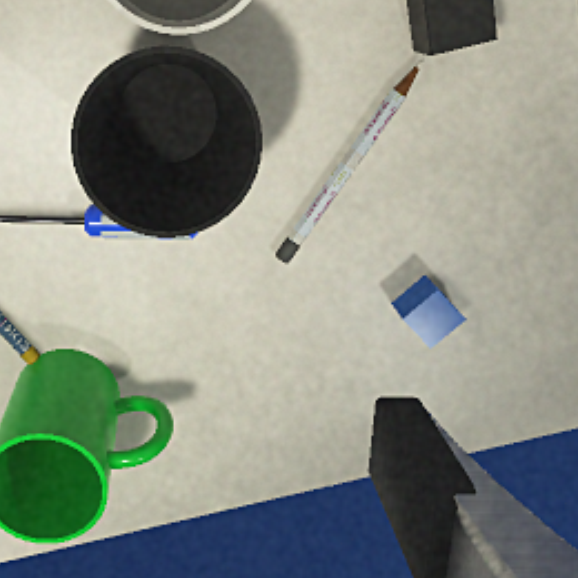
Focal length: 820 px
From where the picture was taken, the cup located at (165,141) is about 480 millimeters away.
The cube located at (452,12) is at a depth of 447 millimeters.
Of pixel (307,430) and pixel (158,116), the more remote from the camera is pixel (307,430).
Measured from the camera, the pencil located at (347,165) is 494 millimeters away.
From the lens, pixel (123,196) is about 413 millimeters away.
Relative to the camera, pixel (216,319) sits at a depth of 527 millimeters.
Seen from the camera, pixel (145,574) lies at a depth of 1529 millimeters.
Relative to the camera, pixel (310,345) sits at a depth of 542 millimeters.
